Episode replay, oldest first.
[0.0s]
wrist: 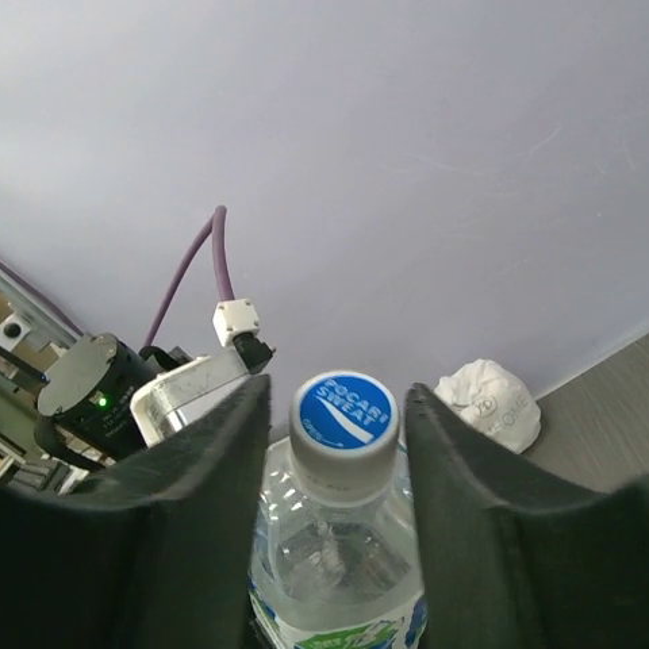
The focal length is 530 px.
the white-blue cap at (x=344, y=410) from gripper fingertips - 0.6 inches.
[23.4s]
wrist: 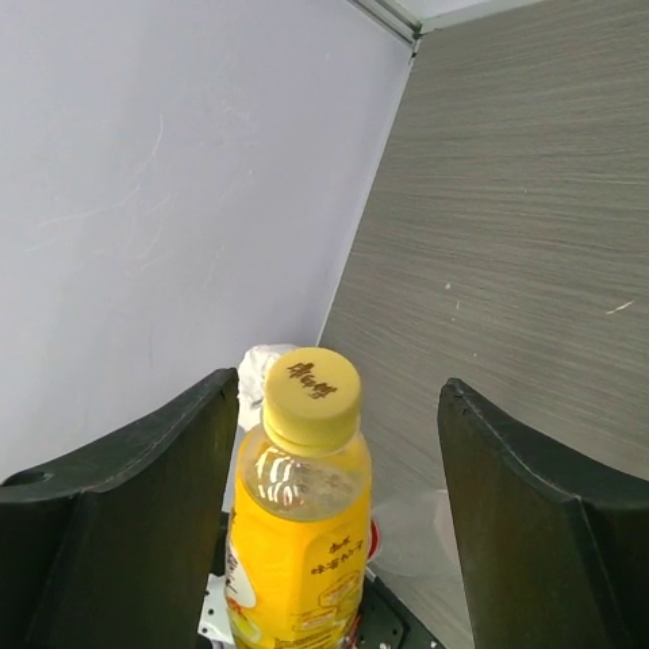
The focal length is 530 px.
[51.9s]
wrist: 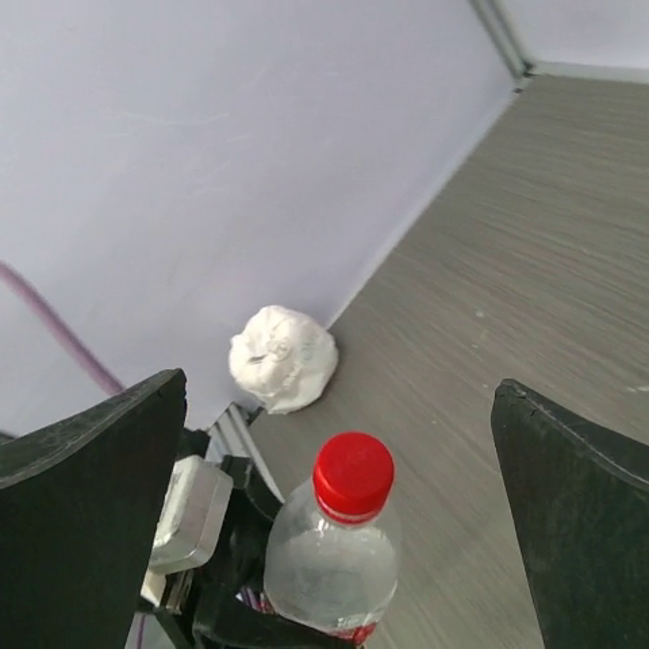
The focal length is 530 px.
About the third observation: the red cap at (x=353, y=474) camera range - 7.9 inches.
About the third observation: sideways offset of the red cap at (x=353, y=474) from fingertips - 0.2 inches to the right.
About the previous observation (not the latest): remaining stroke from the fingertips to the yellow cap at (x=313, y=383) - 0.6 inches.
